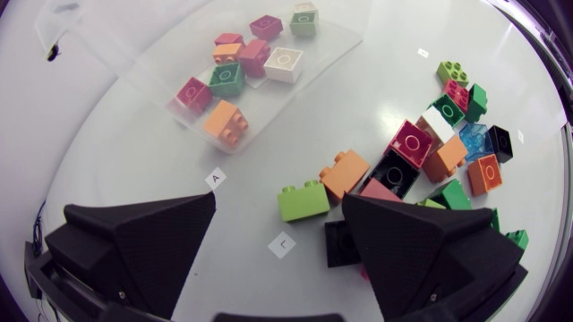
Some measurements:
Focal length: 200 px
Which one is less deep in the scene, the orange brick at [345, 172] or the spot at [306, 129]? The orange brick at [345, 172].
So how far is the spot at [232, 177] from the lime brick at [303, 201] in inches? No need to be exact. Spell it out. Three inches.
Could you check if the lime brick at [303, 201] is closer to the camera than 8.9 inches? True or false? True.
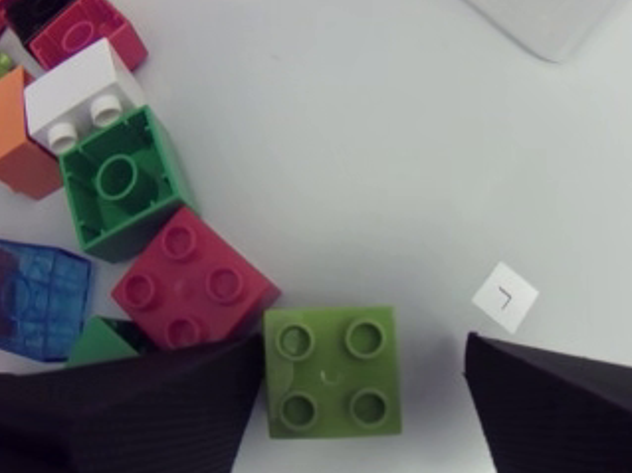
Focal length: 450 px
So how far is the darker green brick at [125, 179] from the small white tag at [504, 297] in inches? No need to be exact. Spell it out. Four inches.
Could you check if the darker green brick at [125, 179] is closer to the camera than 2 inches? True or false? False.
